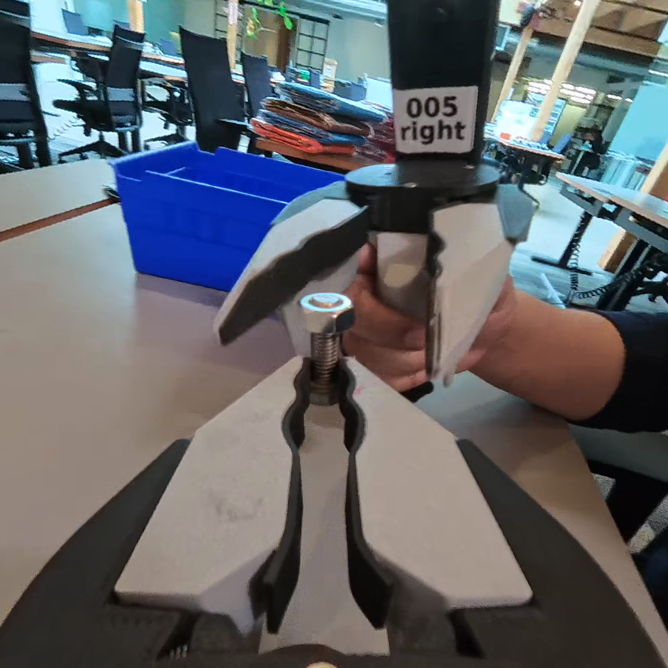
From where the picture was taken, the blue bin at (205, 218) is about 409 mm away.
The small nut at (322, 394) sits 137 mm from the camera.
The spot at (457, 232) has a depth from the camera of 160 mm.
